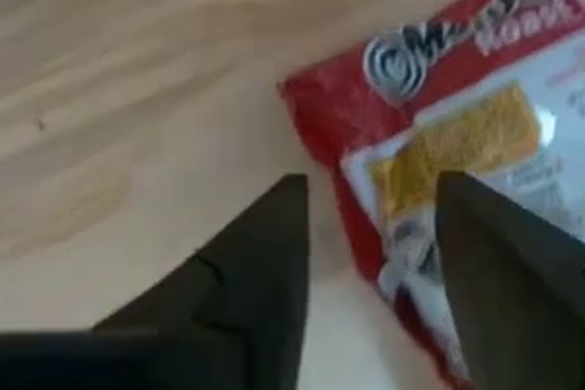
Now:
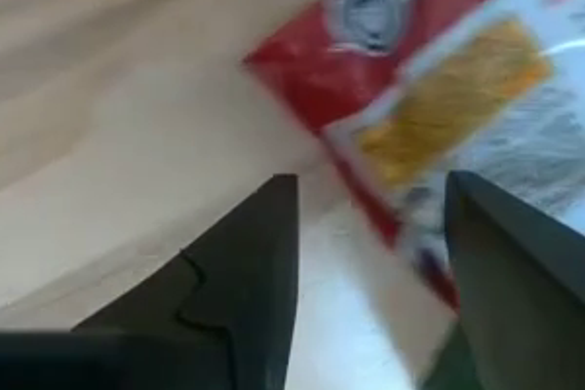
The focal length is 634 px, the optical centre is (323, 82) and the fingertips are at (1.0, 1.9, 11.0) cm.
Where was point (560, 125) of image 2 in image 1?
[544, 195]
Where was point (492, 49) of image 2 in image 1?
[496, 114]
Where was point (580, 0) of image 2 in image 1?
[579, 84]
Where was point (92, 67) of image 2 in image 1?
[137, 141]
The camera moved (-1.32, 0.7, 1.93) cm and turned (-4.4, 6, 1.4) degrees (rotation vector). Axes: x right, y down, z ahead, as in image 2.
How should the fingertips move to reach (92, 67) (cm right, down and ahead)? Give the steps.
Same point in image 1: (137, 141)
Lens distortion: small
With the camera's turn undone = (137, 141) rotated by (4.4, -6, -1.4) degrees = (64, 99)
Parallax in y = 99 - 67 = 32 px
Pixels from centre = 99 - 82 = 17 px
Depth = (focal length × move down - pixels from centre × move ahead) / parallax = (634 × 0.7 - 17 × 1.93) / 32 = (443.8 - 32.81) / 32 = 410.99 / 32 = 12.8 cm
Right of the camera = (x - centre x) × depth / focal length = (92 - 323) × 12.8 / 634 = -4.7 cm
Down from the camera = (y - centre y) × depth / focal length = (67 - 82) × 12.8 / 634 = -0.3 cm
From the fingertips = (right, down, depth) - fingertips = (-4.7, -0.3, 12.8) - (1.0, 1.9, 11.0) = (-5.7, -2.2, 1.8) cm
Between the fingers? no
